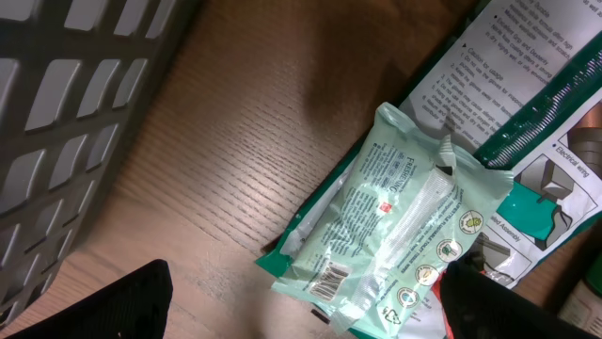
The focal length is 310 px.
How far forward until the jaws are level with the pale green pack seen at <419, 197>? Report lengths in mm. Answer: 65
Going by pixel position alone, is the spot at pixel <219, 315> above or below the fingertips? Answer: below
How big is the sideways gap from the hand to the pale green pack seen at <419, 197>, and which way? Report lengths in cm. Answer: 6.0 right
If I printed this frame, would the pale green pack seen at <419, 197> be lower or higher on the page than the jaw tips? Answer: higher
